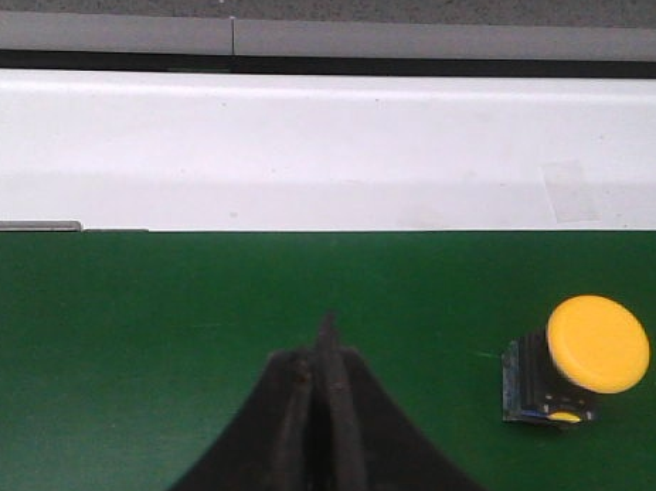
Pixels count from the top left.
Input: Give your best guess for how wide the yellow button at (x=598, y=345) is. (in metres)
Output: 0.038
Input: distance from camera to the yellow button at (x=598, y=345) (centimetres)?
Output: 27.8
